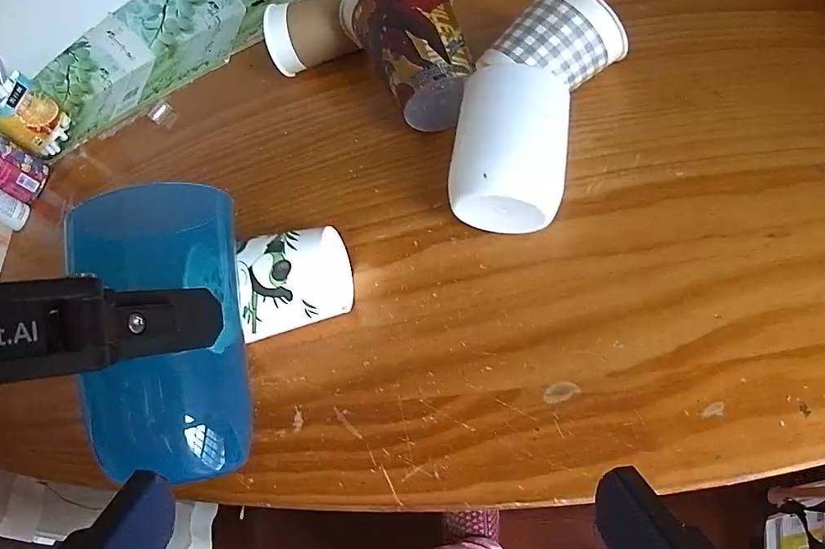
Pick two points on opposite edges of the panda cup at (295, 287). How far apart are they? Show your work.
Real span ≈ 5.5 cm
Endpoints: (285, 232), (302, 326)
Span in the image = √((302 − 285)² + (326 − 232)²) = 96 px
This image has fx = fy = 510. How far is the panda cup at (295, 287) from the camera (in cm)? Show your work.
Depth = focal length × real span / span in the image = 510 × 5.5 / 96 = 29.2 cm
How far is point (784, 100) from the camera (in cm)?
23.9
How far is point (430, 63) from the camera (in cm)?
28.2
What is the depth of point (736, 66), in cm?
25.9
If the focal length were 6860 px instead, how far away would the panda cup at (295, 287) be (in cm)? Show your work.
Depth = focal length × real span / span in the image = 6860 × 5.5 / 96 = 393.0 cm
